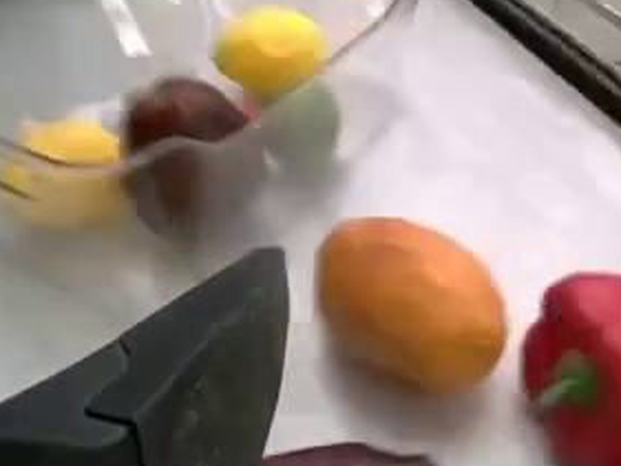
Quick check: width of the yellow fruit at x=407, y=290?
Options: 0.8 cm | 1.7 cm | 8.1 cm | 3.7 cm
8.1 cm

